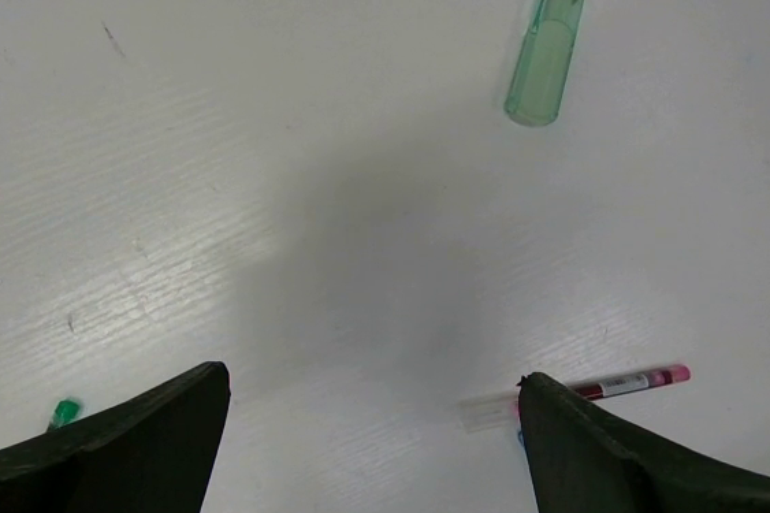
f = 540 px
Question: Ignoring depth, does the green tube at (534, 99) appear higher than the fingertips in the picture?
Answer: yes

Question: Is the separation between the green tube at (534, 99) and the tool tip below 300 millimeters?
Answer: yes

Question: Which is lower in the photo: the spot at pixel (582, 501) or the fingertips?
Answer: the spot at pixel (582, 501)

